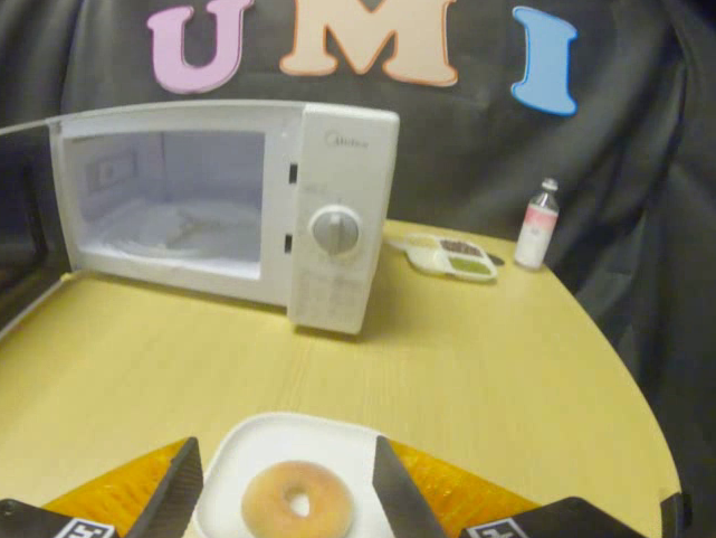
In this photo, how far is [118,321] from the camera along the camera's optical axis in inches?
12.99

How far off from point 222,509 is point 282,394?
0.132m

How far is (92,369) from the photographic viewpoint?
256 millimetres

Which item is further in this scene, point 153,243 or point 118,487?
point 153,243

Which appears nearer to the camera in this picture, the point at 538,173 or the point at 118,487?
the point at 118,487

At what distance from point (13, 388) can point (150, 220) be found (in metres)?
0.357

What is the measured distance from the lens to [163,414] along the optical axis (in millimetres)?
237

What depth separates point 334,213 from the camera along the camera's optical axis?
0.316m

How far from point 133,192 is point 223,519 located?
1.763ft

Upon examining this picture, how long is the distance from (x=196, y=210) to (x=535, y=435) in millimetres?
592

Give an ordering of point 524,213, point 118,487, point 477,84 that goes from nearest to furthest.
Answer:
point 118,487 → point 477,84 → point 524,213

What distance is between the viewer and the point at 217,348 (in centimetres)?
32.9

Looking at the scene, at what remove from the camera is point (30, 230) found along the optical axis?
29.1cm

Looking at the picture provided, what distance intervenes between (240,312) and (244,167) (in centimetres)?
31.1

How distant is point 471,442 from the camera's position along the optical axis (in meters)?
0.272

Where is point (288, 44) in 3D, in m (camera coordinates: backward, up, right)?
(-0.618, 0.550, -0.118)

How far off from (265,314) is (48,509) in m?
0.349

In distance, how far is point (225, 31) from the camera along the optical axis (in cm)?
59.5

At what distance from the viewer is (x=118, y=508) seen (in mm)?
64

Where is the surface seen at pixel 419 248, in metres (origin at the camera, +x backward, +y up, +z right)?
(-0.650, 0.042, 0.113)

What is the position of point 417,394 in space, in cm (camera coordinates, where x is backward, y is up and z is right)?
(-32.2, -13.3, 6.0)

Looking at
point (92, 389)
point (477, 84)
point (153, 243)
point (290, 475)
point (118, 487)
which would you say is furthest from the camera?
point (477, 84)

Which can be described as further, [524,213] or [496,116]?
[524,213]
